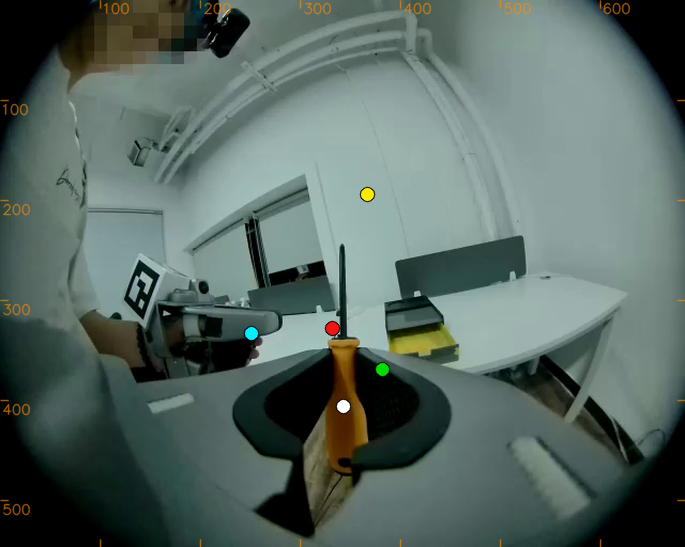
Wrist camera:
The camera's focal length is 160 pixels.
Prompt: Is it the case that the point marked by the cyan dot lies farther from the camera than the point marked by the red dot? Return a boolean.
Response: False

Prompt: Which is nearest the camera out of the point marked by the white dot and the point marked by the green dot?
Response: The point marked by the green dot.

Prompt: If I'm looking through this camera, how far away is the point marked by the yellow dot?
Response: 100.5 centimetres.

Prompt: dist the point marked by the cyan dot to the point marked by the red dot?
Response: 69.8 centimetres.

